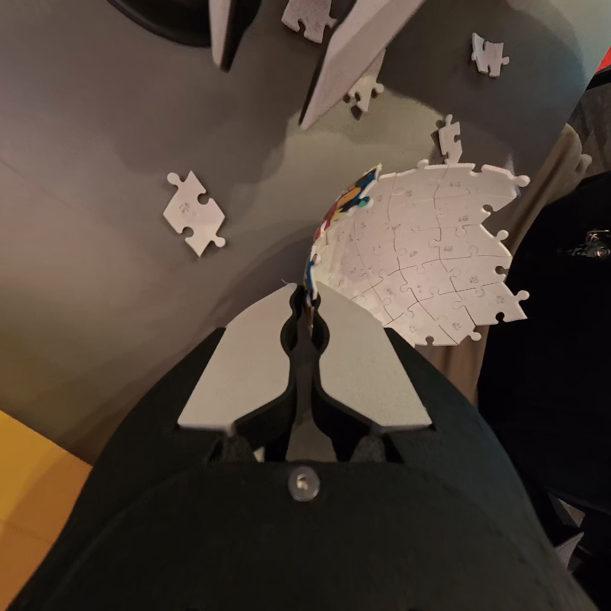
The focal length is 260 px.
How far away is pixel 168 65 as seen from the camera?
0.406 feet

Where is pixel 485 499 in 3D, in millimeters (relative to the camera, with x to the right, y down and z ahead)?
(35, 38, 50)

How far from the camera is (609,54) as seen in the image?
3.213 ft

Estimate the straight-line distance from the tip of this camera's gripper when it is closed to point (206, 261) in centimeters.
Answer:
5.9

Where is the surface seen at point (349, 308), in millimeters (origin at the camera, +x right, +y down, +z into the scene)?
(18, 1, 105)

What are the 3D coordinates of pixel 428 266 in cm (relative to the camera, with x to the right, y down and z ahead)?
(8.5, -2.7, 17.6)

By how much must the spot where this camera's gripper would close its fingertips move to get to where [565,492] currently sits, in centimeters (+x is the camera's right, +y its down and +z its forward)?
(26.0, 19.8, 11.4)

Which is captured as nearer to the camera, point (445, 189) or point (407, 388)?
point (407, 388)

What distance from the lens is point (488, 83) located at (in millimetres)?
216

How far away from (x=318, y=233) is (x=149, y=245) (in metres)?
0.089

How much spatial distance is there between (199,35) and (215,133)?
41 millimetres

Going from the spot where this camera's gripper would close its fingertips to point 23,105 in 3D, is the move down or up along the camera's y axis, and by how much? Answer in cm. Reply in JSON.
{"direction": "up", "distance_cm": 7.2}

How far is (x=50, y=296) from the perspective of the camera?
0.120 metres

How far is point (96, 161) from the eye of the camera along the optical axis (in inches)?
4.68

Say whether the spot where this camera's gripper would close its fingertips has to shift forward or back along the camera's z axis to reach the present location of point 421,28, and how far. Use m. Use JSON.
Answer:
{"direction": "forward", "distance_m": 0.036}

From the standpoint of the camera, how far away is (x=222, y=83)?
0.135 metres

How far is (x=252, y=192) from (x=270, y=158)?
0.075 ft

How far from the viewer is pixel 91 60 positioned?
0.112 metres

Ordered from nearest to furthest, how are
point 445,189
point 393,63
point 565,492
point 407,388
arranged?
point 407,388
point 445,189
point 393,63
point 565,492

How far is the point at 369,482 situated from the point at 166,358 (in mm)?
134

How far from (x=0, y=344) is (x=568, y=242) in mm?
418

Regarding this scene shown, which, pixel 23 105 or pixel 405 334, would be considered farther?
pixel 405 334

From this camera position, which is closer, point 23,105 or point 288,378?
point 288,378

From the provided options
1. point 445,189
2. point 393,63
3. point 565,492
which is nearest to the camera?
point 445,189

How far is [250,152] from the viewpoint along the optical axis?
0.147 metres

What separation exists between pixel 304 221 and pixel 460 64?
0.182m

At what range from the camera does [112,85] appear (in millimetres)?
116
